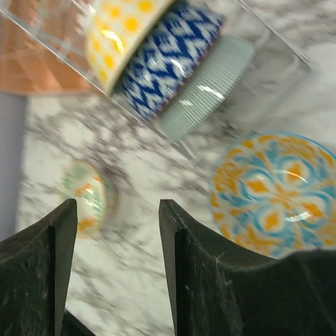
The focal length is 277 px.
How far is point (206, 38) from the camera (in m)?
0.200
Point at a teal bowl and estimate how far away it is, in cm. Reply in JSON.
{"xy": [206, 87], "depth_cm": 21.4}
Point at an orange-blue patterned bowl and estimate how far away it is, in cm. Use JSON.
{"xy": [280, 192], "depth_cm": 28.5}
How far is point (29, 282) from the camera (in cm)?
7.6
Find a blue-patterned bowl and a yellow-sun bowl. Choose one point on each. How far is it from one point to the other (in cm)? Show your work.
Blue-patterned bowl: at (168, 59), depth: about 20.4 cm
Yellow-sun bowl: at (119, 31), depth: about 20.0 cm
Difference in the image plane: about 4.1 cm
Depth difference = 20.4 - 20.0 = 0.4 cm
Straight-line distance = sqrt(difference in the image plane^2 + depth difference^2) = sqrt(4.1^2 + 0.4^2) = 4.1 cm
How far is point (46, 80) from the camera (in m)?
0.557
